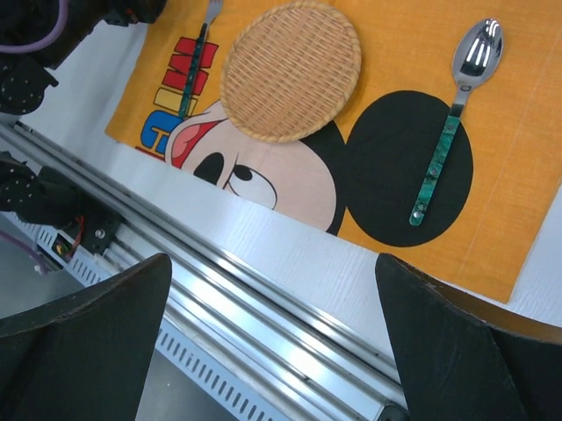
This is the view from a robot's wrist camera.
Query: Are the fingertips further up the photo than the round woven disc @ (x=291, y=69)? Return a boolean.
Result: False.
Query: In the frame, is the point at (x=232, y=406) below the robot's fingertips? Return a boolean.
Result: True.
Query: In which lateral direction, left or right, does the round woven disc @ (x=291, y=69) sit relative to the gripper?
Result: The round woven disc @ (x=291, y=69)? right.
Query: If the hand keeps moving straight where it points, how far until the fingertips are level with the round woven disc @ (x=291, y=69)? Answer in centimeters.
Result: 33.1 centimeters from the fingertips.
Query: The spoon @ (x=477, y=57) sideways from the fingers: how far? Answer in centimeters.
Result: Probably 19.7 centimeters right.
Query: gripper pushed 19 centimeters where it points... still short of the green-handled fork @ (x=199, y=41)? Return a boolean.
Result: true
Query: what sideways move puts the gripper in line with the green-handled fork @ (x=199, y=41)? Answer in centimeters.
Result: 10.9 centimeters left, roughly.
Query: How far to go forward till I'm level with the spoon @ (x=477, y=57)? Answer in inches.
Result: 9.8 inches from the fingertips.
